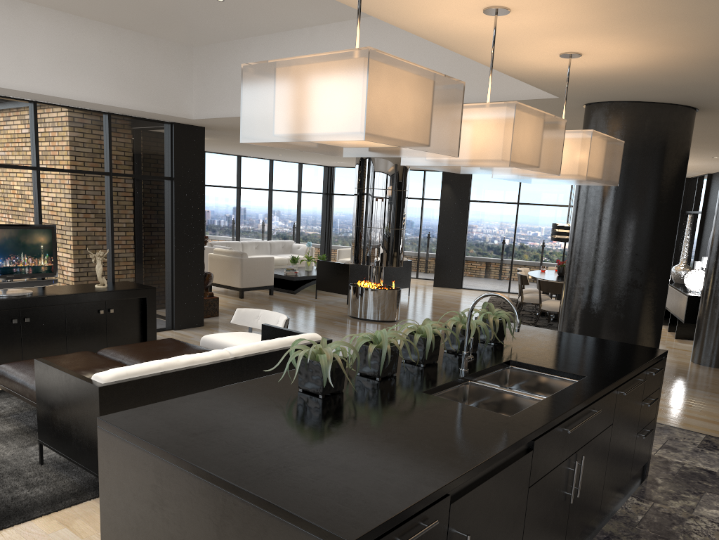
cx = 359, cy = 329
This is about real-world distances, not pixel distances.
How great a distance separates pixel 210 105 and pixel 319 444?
20.6 ft

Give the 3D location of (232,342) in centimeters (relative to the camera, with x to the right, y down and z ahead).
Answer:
(-127, 13, 617)

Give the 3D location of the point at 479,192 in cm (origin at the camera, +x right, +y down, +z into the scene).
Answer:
(274, -312, 1413)

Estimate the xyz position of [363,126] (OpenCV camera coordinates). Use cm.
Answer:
(1, -58, 179)

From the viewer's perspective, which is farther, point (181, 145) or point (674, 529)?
point (181, 145)

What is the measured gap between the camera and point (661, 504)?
367cm

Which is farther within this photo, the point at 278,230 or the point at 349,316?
the point at 278,230

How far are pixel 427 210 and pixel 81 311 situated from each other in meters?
10.5

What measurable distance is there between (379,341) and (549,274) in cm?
908

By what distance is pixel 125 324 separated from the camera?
7.25 metres

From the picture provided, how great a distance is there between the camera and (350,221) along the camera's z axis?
16395 mm

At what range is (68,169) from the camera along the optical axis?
707 centimetres

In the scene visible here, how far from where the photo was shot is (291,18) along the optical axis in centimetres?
614

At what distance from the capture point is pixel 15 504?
12.0 feet

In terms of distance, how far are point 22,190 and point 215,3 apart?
2.90 meters

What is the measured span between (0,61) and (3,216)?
162 centimetres

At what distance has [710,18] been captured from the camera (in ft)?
8.88

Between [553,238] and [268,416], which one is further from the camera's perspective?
[553,238]

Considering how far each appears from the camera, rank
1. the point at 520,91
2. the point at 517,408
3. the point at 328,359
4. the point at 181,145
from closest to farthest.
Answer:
the point at 328,359, the point at 517,408, the point at 520,91, the point at 181,145

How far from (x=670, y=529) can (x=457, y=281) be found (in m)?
11.4

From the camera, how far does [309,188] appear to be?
1586cm

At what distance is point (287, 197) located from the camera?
15.3 meters

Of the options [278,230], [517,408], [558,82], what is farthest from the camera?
[278,230]
